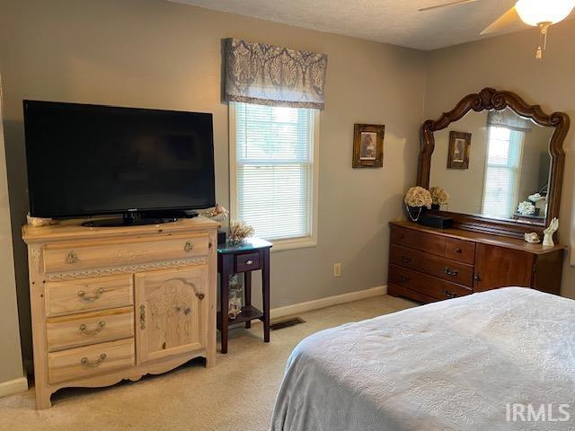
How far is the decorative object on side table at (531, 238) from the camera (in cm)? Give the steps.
Opposite edges: (523, 238), (540, 238)
Actual size ≈ 13.3 cm
Size in the image = 540 - 523 = 17 px
Focal length ≈ 430 px
Depth = focal length × actual size / size in the image = 430 × 13.3 / 17 = 336.4 cm
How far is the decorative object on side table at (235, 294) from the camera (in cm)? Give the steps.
Opposite edges: (236, 274), (235, 319)
Actual size ≈ 34.3 cm
Size in the image = √((236 - 235)² + (319 - 274)²) = 45 px
Depth = focal length × actual size / size in the image = 430 × 34.3 / 45 = 327.8 cm
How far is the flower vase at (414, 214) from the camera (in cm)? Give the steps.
Opposite edges: (406, 211), (423, 211)
Actual size ≈ 17.0 cm
Size in the image = 423 - 406 = 17 px
Depth = focal length × actual size / size in the image = 430 × 17.0 / 17 = 430.0 cm
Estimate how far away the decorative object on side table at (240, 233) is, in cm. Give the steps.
Opposite edges: (229, 232), (253, 232)
Actual size ≈ 18.2 cm
Size in the image = 253 - 229 = 24 px
Depth = focal length × actual size / size in the image = 430 × 18.2 / 24 = 326.1 cm
